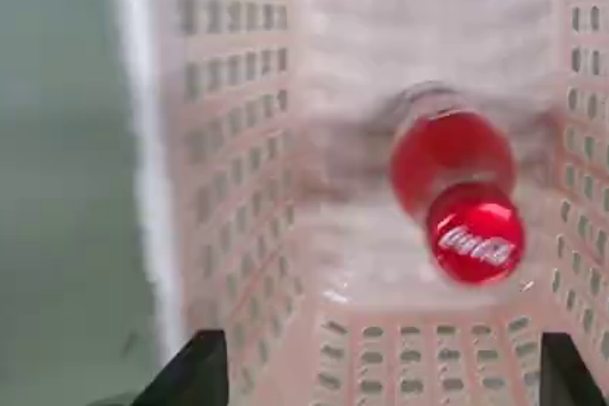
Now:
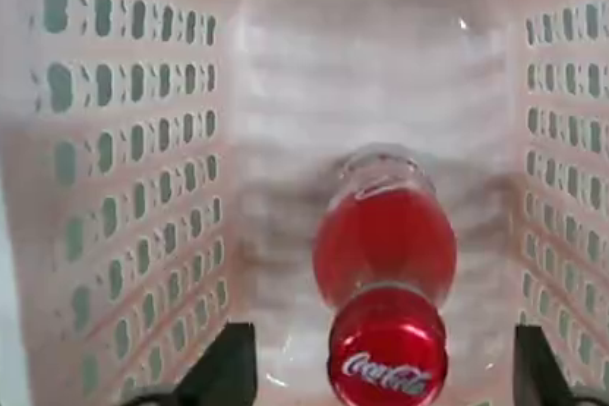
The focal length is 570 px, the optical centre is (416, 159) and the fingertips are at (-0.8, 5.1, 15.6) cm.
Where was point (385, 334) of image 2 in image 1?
[475, 214]
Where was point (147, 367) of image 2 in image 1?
[239, 268]
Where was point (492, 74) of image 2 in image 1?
[538, 17]
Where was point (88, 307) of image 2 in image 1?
[208, 204]
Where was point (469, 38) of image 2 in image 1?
out of view
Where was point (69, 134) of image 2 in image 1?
[194, 56]
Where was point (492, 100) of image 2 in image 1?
[537, 42]
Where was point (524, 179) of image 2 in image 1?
[566, 115]
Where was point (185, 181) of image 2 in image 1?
[264, 109]
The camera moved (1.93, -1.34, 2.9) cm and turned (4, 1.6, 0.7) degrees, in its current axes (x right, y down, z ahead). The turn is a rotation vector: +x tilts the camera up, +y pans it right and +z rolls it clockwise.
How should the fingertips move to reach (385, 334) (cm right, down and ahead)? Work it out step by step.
Same point in image 1: (475, 214)
Lens distortion: small
Without the rotation = (475, 214) rotated by (-4, -1.6, -0.7) degrees = (460, 254)
Parallax in y = 254 - 334 = -80 px
Pixels from centre = 254 - 159 = 95 px
Depth = (focal length · move down - pixels from centre · move ahead) / parallax = (570 · (-1.34) - 95 · 2.9) / (-80) = (-763.8 - 275.5) / (-80) = -1039.3 / (-80) = 13.0 cm
Right of the camera = (x - centre x) · depth / focal length = (385 - 416) · 13.0 / 570 = -0.7 cm
Down from the camera = (y - centre y) · depth / focal length = (334 - 159) · 13.0 / 570 = 4.0 cm
Offset = (right, down, depth) - fingertips = (-0.7, 4.0, 13.0) - (-0.8, 5.1, 15.6) = (0.1, -1.1, -2.6) cm
Would closing now pinch that exact spot? maybe
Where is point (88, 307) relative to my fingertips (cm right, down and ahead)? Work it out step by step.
Same point in image 1: (208, 204)
Lens distortion: small
Without the rotation = (208, 204) rotated by (-4, -1.6, -0.7) degrees = (189, 248)
Parallax in x = 189 - 88 = 101 px
Pixels from centre = 189 - 416 = -227 px
Depth = (focal length · move right - pixels from centre · move ahead) / parallax = (570 · 1.93 - (-227) · 2.9) / 101 = (1100.1 - (-658.3)) / 101 = 1758.4 / 101 = 17.4 cm
Right of the camera = (x - centre x) · depth / focal length = (88 - 416) · 17.4 / 570 = -10.0 cm
Down from the camera = (y - centre y) · depth / focal length = (307 - 159) · 17.4 / 570 = 4.5 cm
Offset = (right, down, depth) - fingertips = (-10.0, 4.5, 17.4) - (-0.8, 5.1, 15.6) = (-9.2, -0.6, 1.8) cm
Would closing now pinch that exact spot? no
